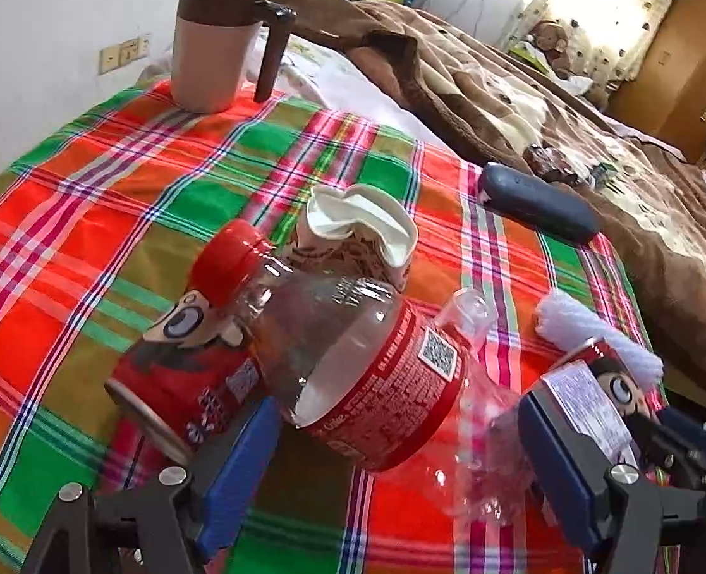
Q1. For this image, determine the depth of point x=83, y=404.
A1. Looks like 0.138 meters.

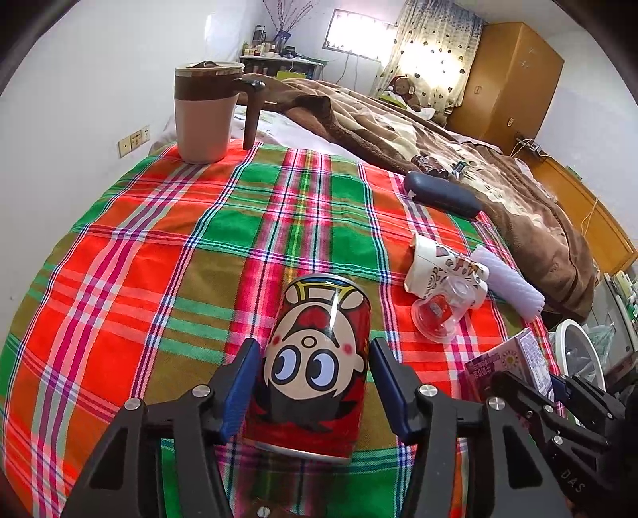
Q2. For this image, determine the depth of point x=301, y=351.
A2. Looks like 0.094 meters.

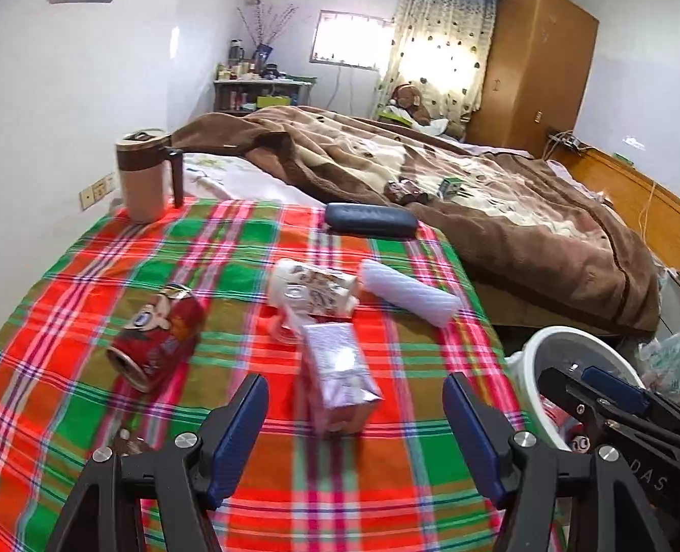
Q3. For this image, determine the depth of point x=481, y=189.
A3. Looks like 1.066 meters.

